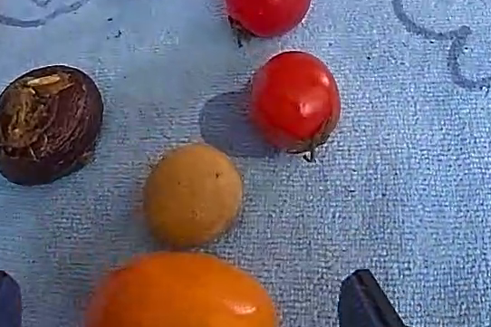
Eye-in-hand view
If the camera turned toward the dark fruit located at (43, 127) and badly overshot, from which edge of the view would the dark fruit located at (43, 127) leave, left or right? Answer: right
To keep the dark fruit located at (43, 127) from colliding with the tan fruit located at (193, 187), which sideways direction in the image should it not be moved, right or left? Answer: right
